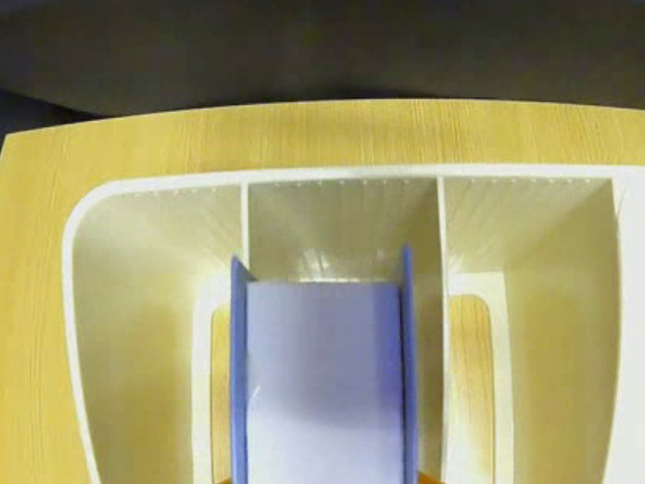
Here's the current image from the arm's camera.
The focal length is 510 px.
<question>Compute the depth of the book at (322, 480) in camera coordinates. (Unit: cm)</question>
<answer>~10 centimeters</answer>
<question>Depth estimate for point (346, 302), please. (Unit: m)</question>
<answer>~0.12 meters</answer>
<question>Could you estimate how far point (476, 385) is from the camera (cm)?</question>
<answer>~33 centimeters</answer>
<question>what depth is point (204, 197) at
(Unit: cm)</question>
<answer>~22 centimeters</answer>
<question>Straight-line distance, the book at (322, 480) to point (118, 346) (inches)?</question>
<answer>~6 inches</answer>
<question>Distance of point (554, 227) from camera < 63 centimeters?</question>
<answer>yes</answer>
